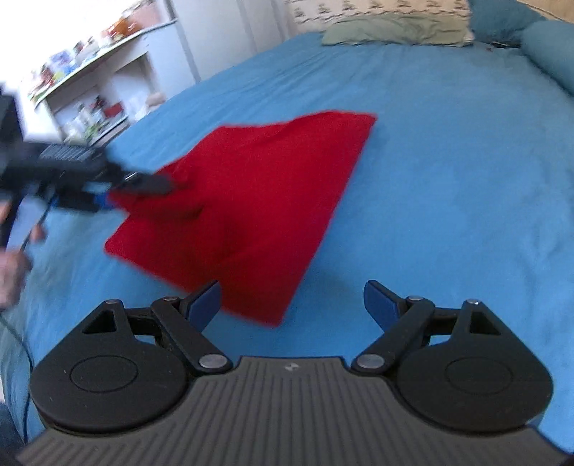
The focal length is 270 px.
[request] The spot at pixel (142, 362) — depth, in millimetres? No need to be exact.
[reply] 53
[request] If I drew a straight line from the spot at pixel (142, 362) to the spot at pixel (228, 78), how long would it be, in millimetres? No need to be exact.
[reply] 848
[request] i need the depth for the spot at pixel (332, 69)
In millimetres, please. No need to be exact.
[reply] 592
